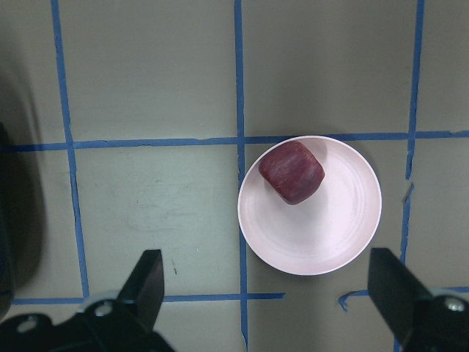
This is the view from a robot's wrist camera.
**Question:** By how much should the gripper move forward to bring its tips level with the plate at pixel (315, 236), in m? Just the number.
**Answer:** 0.325

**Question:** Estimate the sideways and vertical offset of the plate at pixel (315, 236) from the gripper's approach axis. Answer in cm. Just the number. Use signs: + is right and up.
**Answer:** 9.0, -12.0

